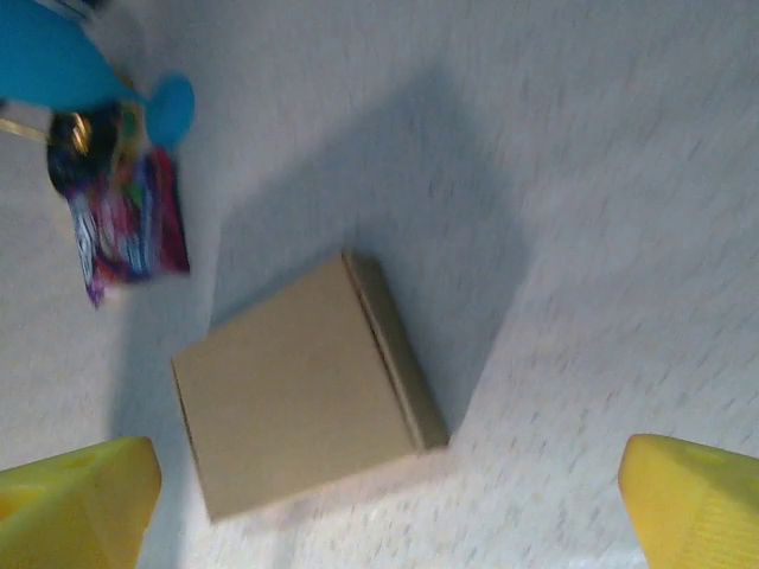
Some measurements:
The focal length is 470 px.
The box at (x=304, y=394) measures thirteen centimetres across.
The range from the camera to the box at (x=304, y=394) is thirty-two centimetres.
